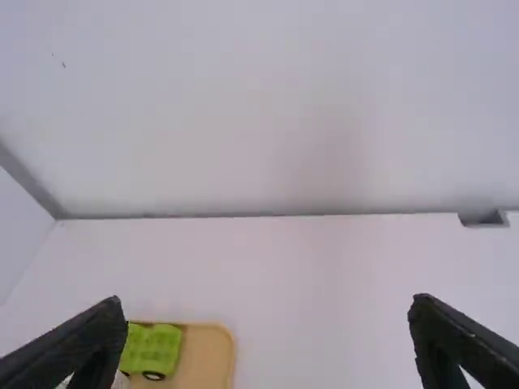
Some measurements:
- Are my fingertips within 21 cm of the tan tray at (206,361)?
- no
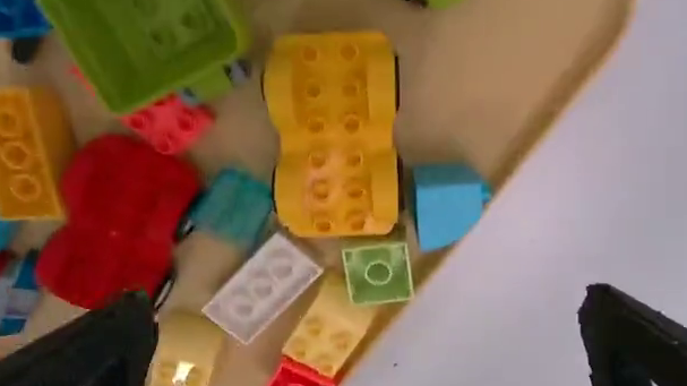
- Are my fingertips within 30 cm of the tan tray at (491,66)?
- yes
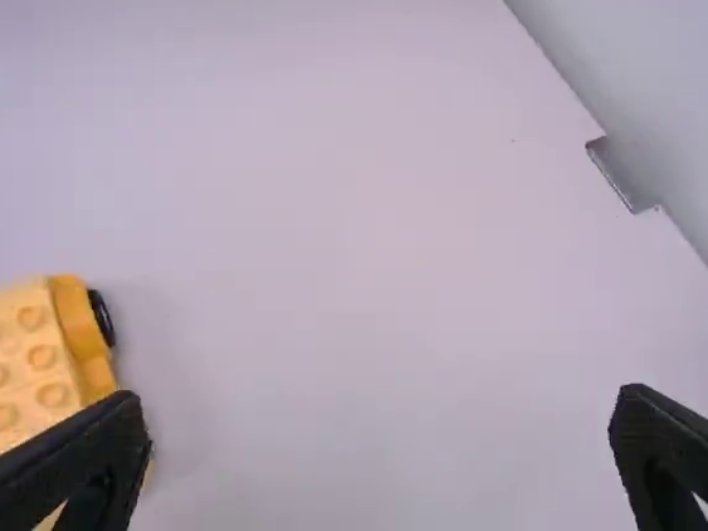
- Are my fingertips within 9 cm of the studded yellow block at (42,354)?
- no
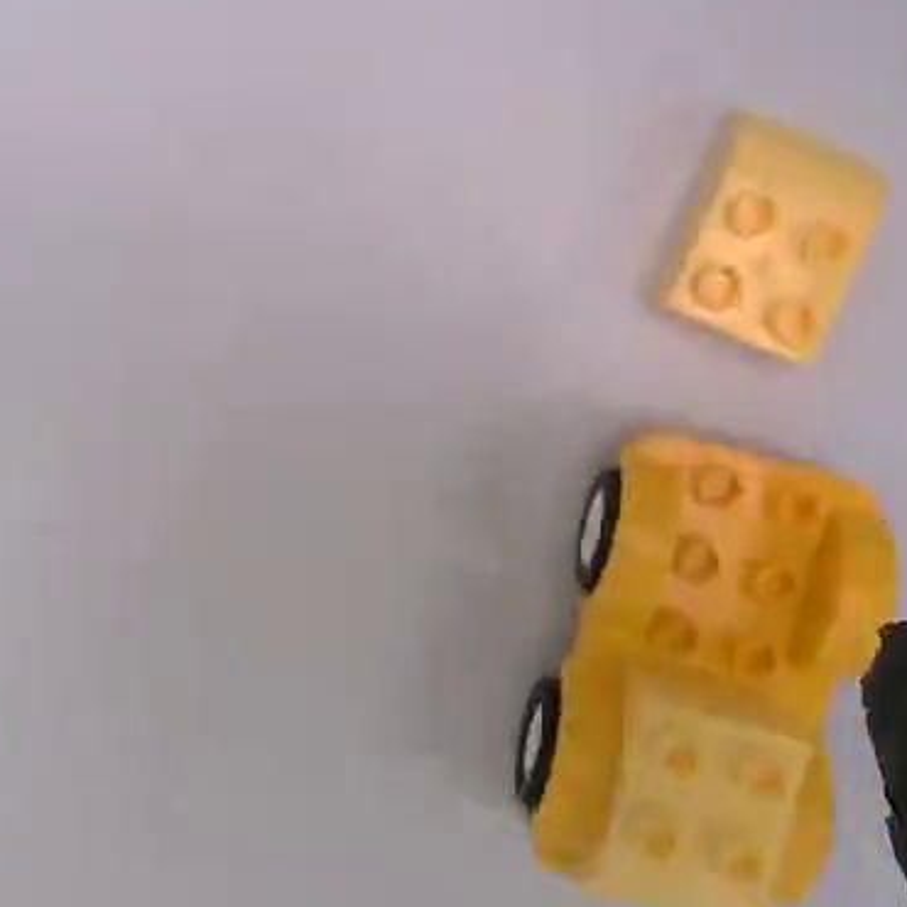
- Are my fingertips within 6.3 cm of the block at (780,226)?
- no
